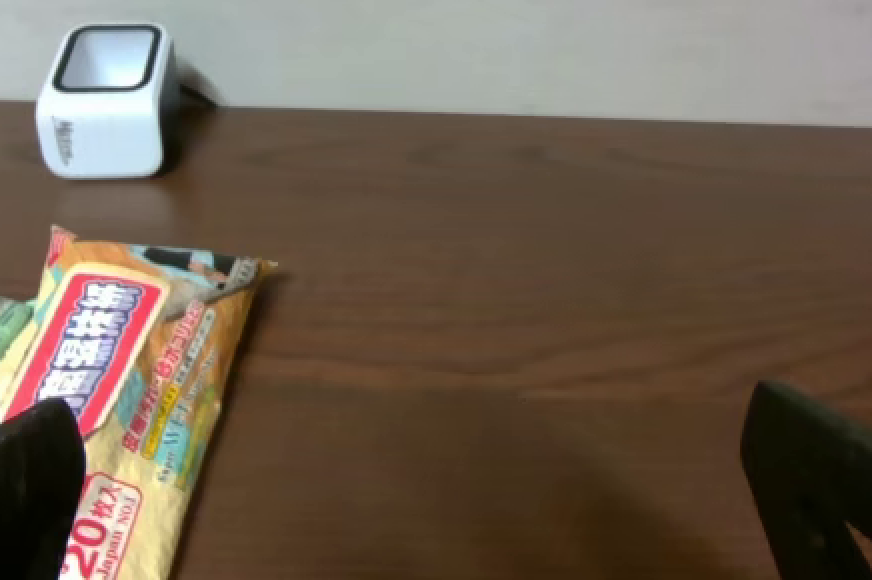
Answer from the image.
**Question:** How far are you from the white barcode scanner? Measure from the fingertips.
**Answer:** about 0.448 meters

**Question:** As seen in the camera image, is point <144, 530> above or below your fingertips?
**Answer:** below

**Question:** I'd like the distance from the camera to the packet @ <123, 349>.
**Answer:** about 0.269 meters

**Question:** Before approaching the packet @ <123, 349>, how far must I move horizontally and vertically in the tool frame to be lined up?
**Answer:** left 0.116 meters; down 0.090 meters

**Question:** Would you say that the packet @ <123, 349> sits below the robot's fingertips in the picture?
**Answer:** no

